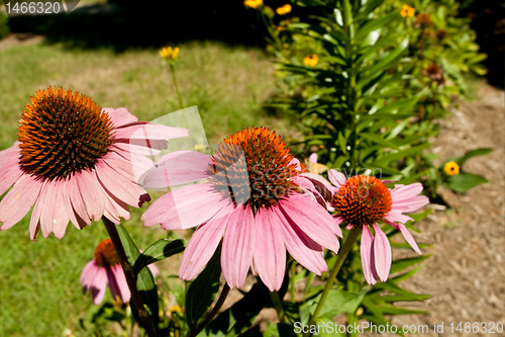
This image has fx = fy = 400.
A gripper closing on the orange-brown flower center at (x=62, y=134) needs an opening of about 3.7 cm.
From the camera's viewpoint, the farther of the pink petal at (x=185, y=207) and the orange-brown flower center at (x=62, y=134) is the orange-brown flower center.
Going straight from the orange-brown flower center at (x=62, y=134) to the pink petal at (x=185, y=207) covers 6.9 cm.
